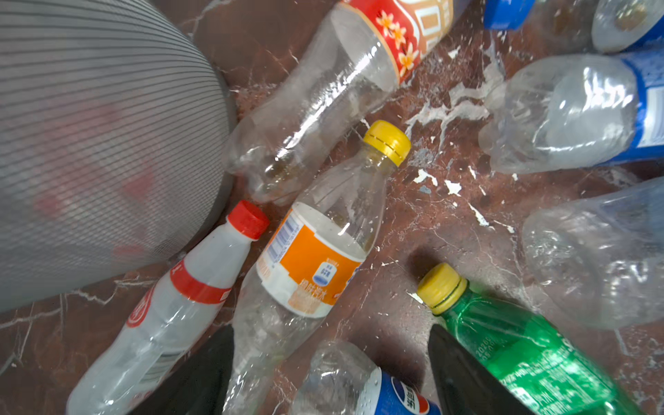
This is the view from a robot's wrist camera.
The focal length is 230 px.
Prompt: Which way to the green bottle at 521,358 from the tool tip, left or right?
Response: Right.

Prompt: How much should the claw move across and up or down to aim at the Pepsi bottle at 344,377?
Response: Right: 1.0 cm, down: 7.1 cm.

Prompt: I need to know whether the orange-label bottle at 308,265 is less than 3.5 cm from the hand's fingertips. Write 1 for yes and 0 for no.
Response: 0

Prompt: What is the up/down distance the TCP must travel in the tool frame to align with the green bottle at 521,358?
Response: Down: 4.3 cm.

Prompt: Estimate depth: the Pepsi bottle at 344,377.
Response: 15.0 cm.

